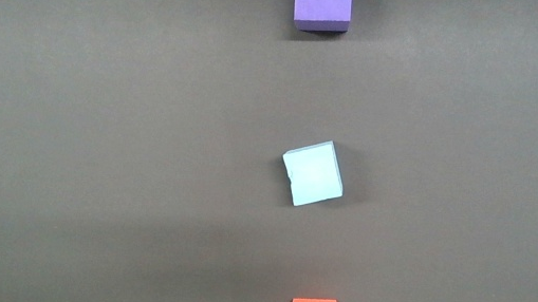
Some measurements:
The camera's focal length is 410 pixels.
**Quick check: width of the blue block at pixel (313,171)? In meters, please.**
0.05 m

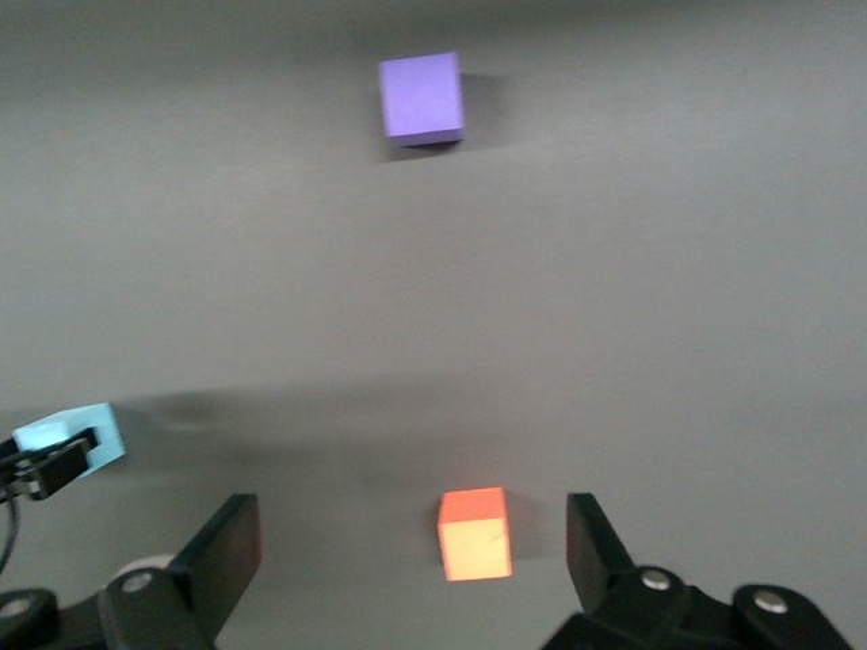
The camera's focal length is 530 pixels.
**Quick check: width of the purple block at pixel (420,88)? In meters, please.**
0.06 m

